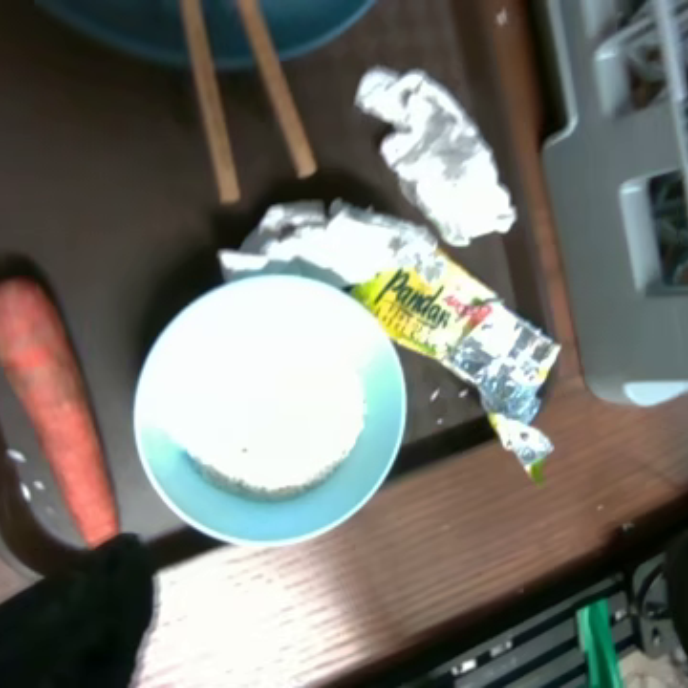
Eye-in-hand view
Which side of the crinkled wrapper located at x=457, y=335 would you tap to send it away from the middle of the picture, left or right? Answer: Left.
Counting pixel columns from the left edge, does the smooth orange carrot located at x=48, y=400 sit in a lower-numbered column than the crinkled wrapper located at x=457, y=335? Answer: Yes.
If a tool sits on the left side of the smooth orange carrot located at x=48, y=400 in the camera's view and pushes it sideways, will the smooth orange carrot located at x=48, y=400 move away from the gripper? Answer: No.
